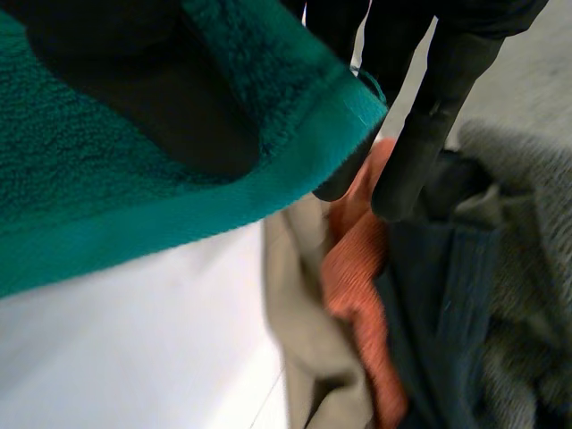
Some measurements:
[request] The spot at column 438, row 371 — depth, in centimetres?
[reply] 18.0
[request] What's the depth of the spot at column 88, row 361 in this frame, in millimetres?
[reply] 143
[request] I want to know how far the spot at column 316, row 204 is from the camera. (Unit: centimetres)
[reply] 24.7
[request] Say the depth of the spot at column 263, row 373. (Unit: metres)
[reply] 0.229
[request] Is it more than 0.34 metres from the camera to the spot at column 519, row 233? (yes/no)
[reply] no
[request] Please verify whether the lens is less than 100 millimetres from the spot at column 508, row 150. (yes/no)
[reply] no
